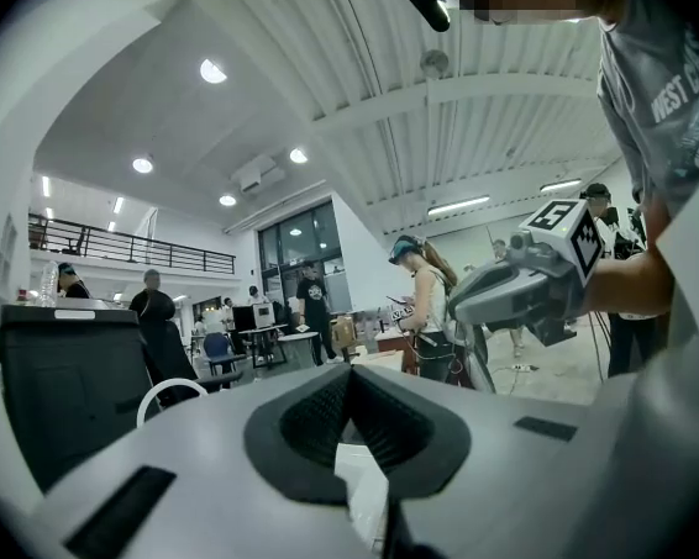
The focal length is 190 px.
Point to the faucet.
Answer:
(147, 400)

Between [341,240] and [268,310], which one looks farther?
[341,240]

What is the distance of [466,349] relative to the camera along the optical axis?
0.962m

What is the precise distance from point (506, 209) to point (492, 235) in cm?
88.1

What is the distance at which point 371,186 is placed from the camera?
8.598ft

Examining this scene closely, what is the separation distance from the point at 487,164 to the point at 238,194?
618.2 centimetres

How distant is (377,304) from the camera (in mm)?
4764

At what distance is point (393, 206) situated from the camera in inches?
123.61

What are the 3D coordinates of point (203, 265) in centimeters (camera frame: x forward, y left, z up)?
(505.2, 467.9, 42.9)

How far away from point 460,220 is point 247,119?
542.5cm

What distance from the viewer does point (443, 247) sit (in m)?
4.491

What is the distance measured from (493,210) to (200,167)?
24.851 ft

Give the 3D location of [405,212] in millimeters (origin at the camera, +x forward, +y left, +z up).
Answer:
(3749, -1198, 1425)

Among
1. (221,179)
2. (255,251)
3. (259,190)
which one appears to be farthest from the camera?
(255,251)

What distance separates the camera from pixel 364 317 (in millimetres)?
4627

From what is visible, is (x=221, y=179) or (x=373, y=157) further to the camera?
(x=221, y=179)

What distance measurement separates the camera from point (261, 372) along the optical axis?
9.634ft

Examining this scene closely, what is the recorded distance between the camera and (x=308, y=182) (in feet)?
16.809
